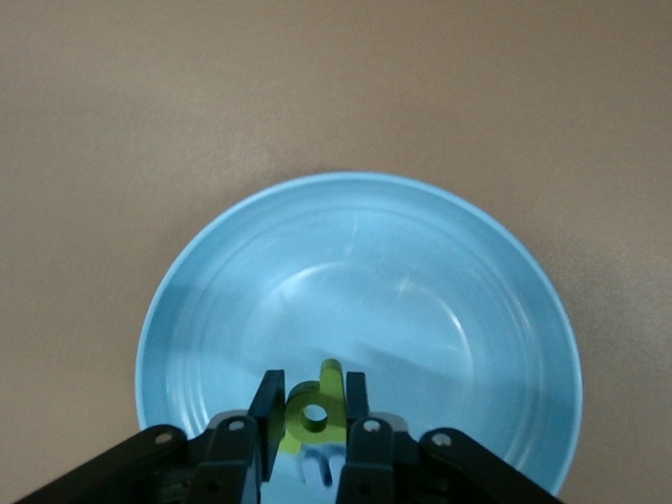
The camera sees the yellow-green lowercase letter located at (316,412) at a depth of 15.2 cm.
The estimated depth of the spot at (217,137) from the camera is 20.2 cm.
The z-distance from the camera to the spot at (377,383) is 20.3 cm.
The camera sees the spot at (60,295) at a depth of 21.5 cm.
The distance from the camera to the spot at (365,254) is 19.7 cm.
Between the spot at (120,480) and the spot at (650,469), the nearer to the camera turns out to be the spot at (120,480).
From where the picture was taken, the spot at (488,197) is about 19.7 cm away.
